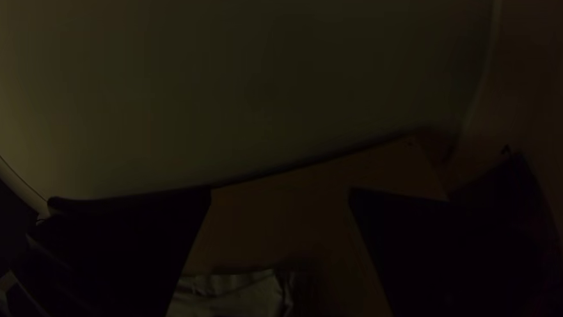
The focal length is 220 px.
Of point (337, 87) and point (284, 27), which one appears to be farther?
point (337, 87)

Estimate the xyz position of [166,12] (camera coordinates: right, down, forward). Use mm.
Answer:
(-159, -195, 220)

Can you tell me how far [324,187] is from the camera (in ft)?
1.429

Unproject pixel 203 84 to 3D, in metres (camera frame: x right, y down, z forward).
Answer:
(-0.127, -0.117, 0.325)

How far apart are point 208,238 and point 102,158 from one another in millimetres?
344

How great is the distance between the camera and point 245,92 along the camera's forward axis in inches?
13.79

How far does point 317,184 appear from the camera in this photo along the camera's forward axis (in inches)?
17.49

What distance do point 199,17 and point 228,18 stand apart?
0.040m

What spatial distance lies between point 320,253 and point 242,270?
0.150 m

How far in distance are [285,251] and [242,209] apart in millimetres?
133

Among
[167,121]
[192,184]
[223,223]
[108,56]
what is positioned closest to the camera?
[108,56]

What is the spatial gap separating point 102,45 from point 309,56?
0.342 m

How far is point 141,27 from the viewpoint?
8.91 inches

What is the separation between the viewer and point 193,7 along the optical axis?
8.81 inches

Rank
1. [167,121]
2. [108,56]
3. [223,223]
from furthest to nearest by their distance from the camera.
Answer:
1. [223,223]
2. [167,121]
3. [108,56]

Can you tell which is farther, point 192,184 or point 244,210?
point 192,184

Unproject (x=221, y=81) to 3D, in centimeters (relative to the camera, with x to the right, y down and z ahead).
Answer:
(-9.6, -12.1, 32.6)

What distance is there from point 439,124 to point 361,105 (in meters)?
0.297

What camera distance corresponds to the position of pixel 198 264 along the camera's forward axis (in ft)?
1.309

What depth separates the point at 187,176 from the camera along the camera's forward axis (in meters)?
0.514

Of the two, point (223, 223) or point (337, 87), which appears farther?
point (223, 223)

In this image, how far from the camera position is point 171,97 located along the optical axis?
0.334m

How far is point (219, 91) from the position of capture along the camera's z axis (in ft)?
1.118
